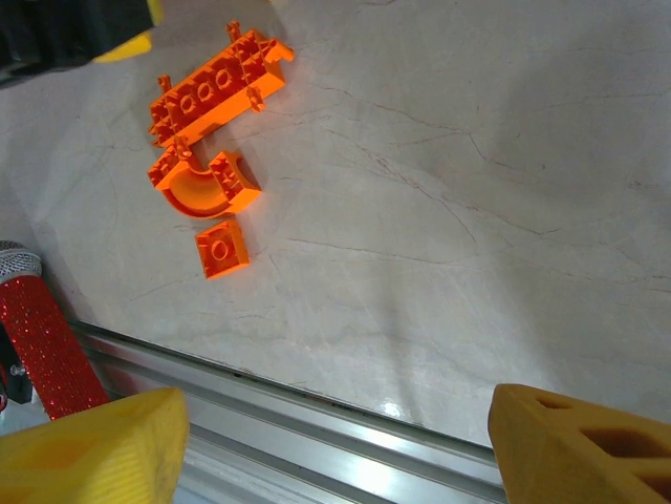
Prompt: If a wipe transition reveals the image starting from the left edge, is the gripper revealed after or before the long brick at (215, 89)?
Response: After.

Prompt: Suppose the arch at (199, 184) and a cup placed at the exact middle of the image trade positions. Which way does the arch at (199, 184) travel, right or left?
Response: Right.

